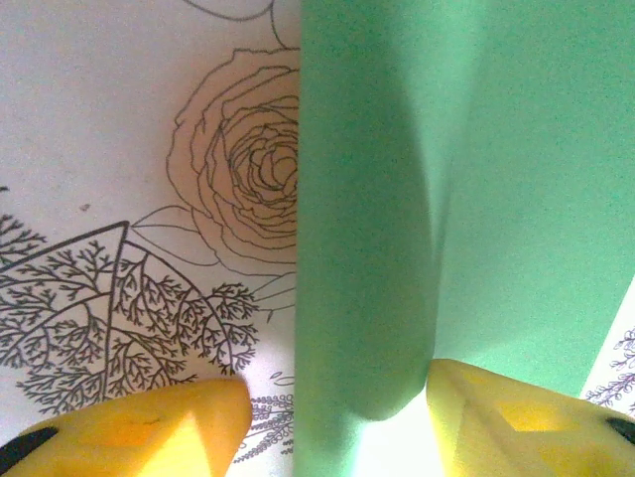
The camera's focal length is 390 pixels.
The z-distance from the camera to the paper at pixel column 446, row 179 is 0.075 m.
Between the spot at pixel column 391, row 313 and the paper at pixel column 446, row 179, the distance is 0.030 m.
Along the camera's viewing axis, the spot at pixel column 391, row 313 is 0.083 m out.
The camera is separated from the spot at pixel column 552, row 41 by 0.067 m.
